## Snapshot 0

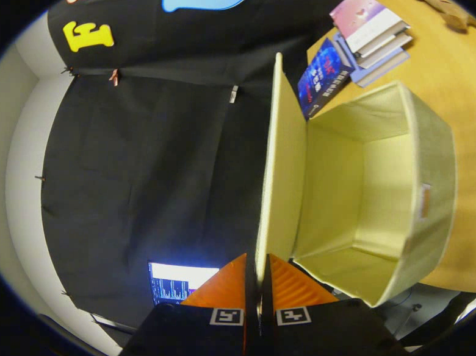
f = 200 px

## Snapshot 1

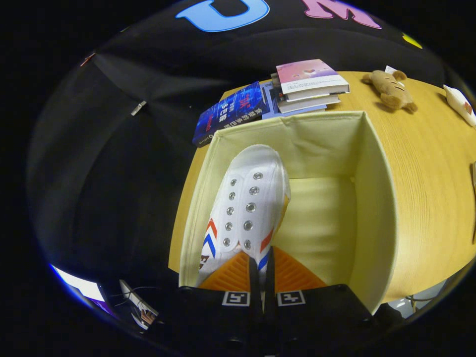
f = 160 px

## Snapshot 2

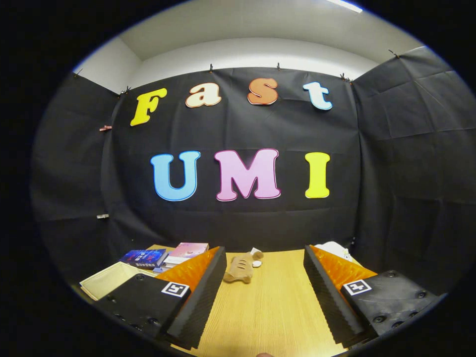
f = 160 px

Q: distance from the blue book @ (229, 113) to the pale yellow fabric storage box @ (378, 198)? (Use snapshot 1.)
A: 438 mm.
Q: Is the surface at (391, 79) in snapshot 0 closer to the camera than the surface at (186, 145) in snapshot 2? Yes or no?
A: Yes.
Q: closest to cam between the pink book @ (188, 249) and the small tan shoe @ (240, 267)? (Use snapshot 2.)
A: The small tan shoe.
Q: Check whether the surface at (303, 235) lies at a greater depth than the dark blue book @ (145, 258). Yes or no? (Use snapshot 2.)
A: Yes.
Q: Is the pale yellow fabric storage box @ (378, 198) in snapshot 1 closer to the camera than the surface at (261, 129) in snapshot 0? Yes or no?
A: Yes.
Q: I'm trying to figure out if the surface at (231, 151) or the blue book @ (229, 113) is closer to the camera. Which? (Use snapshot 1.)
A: The surface at (231, 151).
